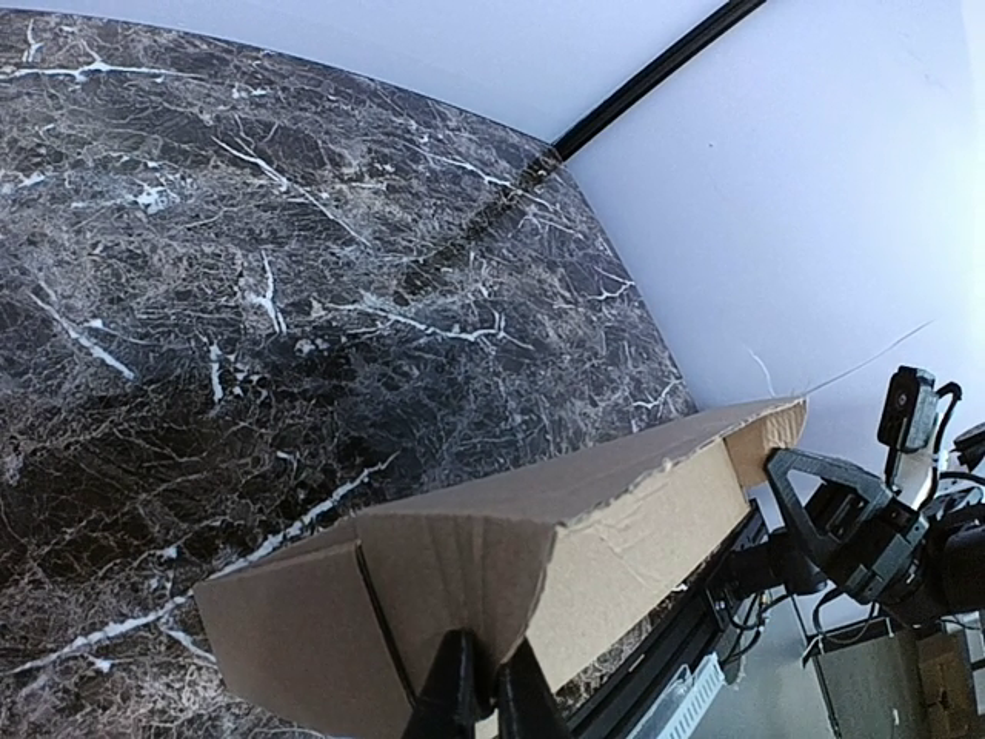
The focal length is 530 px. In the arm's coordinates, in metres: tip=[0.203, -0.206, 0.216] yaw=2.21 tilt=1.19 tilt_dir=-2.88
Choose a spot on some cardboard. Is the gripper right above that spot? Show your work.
Cardboard: pixel (504, 570)
Spot straight below the gripper: (346, 662)
Error right in the image ~ -0.011 m (measured in the arm's xy plane; from this camera angle, the point appears right of the landing spot)
Error up in the image ~ 0.012 m
Image right, in the arm's axes = (cos(yaw), sin(yaw)) = (cos(2.21), sin(2.21)) = (-0.597, 0.803)
Image up, in the arm's axes = (-sin(yaw), cos(yaw)) = (-0.803, -0.597)
Move = error right * image right + error up * image up = -0.011 * (-0.597, 0.803) + 0.012 * (-0.803, -0.597) = (-0.003, -0.016) m
Goal = tip + move = (0.203, -0.206) + (-0.003, -0.016) = (0.200, -0.222) m
Length of the move = sqrt((-0.003)**2 + (-0.016)**2) = 0.016 m
Lined up (within 0.02 m)? 0.016 < 0.02, so yes
